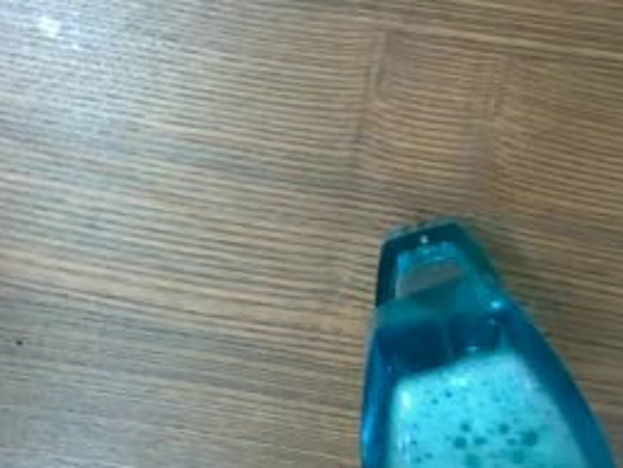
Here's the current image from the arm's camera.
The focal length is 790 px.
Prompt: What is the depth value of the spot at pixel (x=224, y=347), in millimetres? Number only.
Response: 255

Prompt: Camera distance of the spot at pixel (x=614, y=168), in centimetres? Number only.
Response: 23

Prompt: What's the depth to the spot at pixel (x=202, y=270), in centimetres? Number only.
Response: 25

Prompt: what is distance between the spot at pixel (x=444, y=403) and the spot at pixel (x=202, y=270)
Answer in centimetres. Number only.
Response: 16

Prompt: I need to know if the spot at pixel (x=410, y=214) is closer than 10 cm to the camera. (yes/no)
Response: No

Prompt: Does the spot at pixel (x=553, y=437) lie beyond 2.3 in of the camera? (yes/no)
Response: Yes

